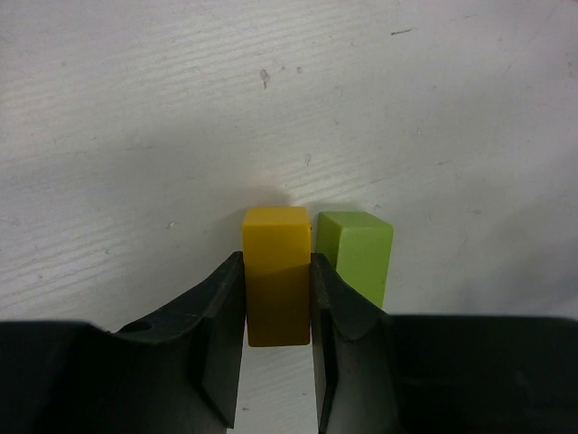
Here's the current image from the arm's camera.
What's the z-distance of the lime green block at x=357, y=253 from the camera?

I'd say 14.4 centimetres.

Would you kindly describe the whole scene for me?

Two black gripper fingers reach in from the bottom of the view, with a yellow-orange block between them. A lime green block stands just to the right of it. Both are on a pale, scuffed surface with a few small dark marks.

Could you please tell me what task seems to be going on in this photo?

A gripper seems to be picking up or placing a yellow block beside a green one.

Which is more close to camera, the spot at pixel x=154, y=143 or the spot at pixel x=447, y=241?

Should be the spot at pixel x=154, y=143.

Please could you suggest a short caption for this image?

Gripper at a yellow block beside a green one

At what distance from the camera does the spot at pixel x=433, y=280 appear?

Its depth is about 18.9 centimetres.

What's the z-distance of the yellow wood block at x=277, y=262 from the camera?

It's roughly 13.0 centimetres from the lens.

